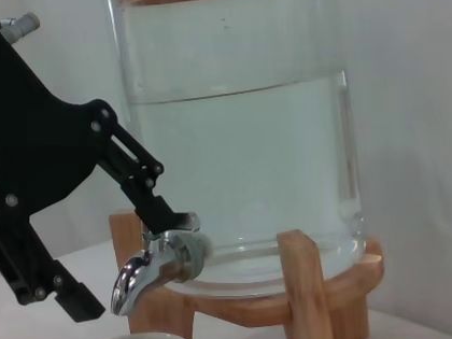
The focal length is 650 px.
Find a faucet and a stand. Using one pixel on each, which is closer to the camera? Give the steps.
Faucet: pixel (175, 255), depth ≈ 39.3 cm
Stand: pixel (322, 314), depth ≈ 35.7 cm
Depths: 35.7 < 39.3
Closer to the camera: stand
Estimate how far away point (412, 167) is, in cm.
52.7
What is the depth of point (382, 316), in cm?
57.5
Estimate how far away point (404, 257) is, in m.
0.554
